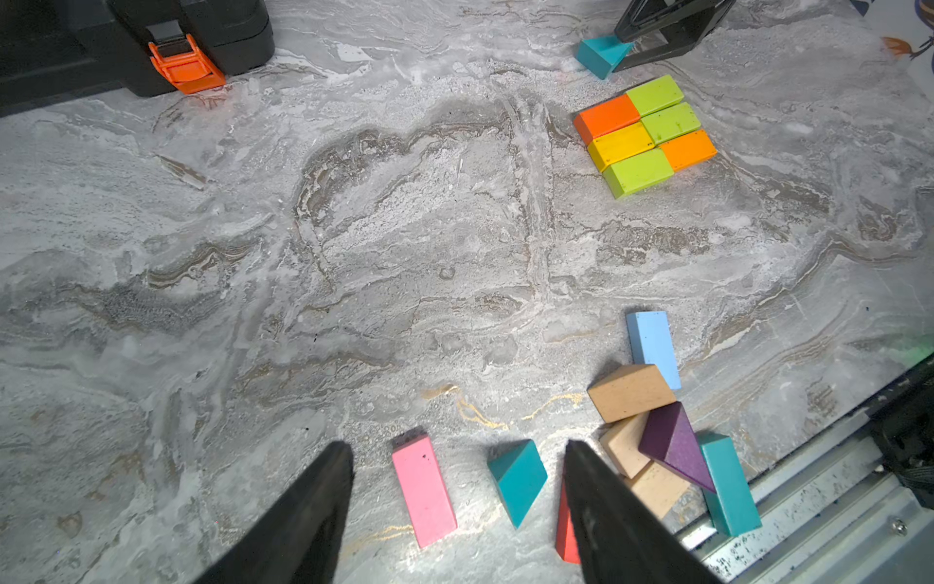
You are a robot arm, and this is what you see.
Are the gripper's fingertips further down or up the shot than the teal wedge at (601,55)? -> The gripper's fingertips are further down in the shot.
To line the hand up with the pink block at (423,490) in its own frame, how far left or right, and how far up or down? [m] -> Move 0.026 meters to the left and 0.145 meters down.
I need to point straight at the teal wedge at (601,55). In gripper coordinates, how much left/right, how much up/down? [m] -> To line the gripper up with the teal wedge at (601,55) in its own frame, it should move 0.145 meters to the right and 0.126 meters up.
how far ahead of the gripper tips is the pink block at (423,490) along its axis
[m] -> Looks like 0.081 meters.
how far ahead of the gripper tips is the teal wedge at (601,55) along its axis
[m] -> Looks like 0.330 meters.
